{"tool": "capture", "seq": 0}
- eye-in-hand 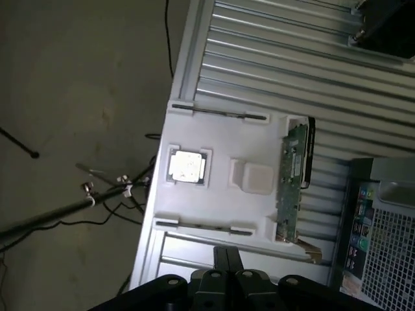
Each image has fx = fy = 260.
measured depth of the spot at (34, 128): 1241mm
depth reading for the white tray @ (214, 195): 378mm
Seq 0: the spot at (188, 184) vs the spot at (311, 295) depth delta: 283mm
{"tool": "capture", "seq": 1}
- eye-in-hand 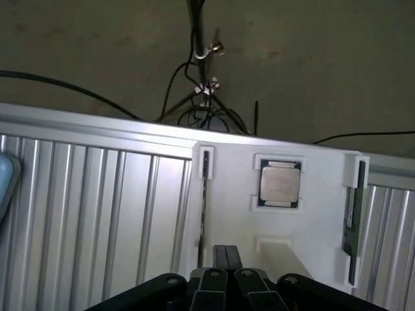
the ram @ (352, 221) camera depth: 277mm
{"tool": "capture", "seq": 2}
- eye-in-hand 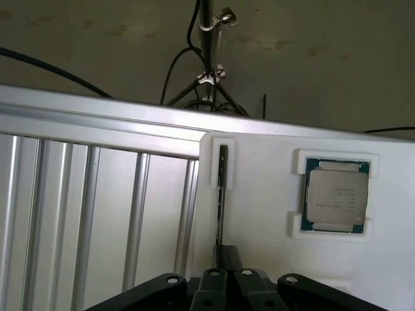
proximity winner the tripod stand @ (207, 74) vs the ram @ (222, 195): The ram
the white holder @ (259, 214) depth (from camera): 192mm
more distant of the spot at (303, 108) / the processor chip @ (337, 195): The spot at (303, 108)
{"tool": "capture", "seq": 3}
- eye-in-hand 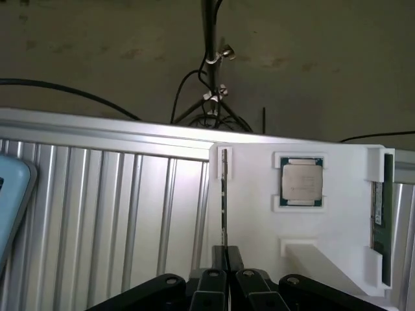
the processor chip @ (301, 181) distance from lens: 270mm
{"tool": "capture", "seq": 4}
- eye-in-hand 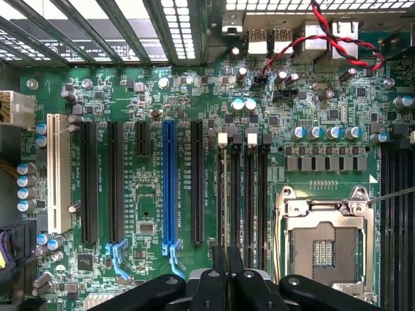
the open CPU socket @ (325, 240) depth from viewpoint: 193mm
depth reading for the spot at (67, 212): 189mm
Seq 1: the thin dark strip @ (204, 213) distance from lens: 289mm
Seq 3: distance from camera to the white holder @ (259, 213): 284mm
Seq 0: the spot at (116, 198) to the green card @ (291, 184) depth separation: 905mm
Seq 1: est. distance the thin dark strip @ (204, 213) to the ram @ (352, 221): 163mm
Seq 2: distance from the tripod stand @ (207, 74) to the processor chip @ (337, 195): 534mm
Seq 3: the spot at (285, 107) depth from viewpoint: 1144mm
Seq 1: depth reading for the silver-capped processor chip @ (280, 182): 280mm
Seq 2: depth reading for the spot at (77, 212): 202mm
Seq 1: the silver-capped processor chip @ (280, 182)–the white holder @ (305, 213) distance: 51mm
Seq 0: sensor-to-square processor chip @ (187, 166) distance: 366mm
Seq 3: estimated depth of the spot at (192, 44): 1167mm
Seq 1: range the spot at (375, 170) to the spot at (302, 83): 950mm
